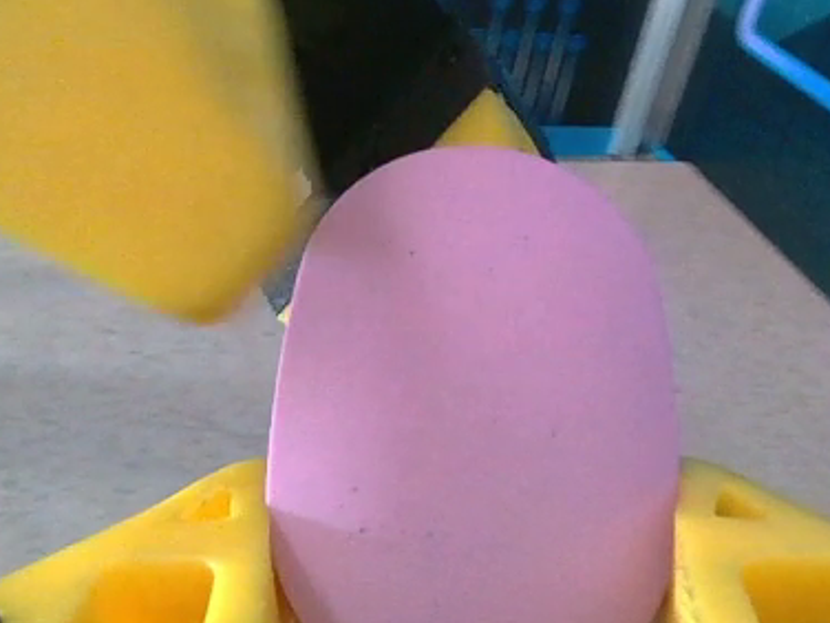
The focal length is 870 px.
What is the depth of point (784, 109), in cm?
78.8
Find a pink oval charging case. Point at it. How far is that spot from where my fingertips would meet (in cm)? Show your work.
Where the fingertips would meet: pixel (477, 520), depth ≈ 9.3 cm
Pink oval charging case: pixel (473, 367), depth ≈ 8.5 cm
Forward = object depth - fingertip depth = 8.5 - 9.3 = -0.8 cm
Right of the fingertips ≈ -0.1 cm
Down from the fingertips ≈ -1.8 cm
Distance = √(forward² + right² + down²) = √((-0.8)² + (-0.1)² + (-1.8)²) = 2.0 cm
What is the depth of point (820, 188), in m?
0.75
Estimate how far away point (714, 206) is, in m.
0.84
